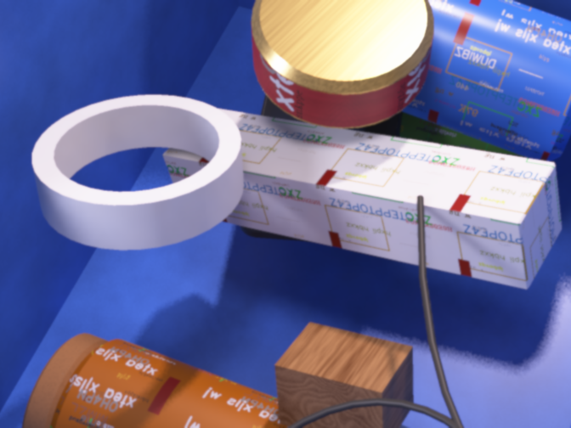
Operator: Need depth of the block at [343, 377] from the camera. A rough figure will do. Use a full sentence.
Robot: From the viewpoint of this photo, the block at [343, 377] is 52 centimeters away.
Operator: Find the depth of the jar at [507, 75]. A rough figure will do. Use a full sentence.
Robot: Seen from the camera, the jar at [507, 75] lies at a depth of 57 centimeters.
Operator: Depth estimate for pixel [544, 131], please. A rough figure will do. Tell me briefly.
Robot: The distance between the lens and pixel [544, 131] is 57 centimeters.
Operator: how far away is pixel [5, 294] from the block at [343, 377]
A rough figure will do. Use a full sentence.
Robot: The real-world distance between the block at [343, 377] and pixel [5, 294] is approximately 20 centimeters.
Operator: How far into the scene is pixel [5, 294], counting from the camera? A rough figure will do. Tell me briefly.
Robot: The photo places pixel [5, 294] at a depth of 60 centimeters.
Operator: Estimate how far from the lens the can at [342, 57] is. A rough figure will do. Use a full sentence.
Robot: From where the picture was taken, the can at [342, 57] is about 52 centimeters away.
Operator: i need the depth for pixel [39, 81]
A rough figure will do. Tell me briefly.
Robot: Looking through the camera, pixel [39, 81] is about 57 centimeters away.
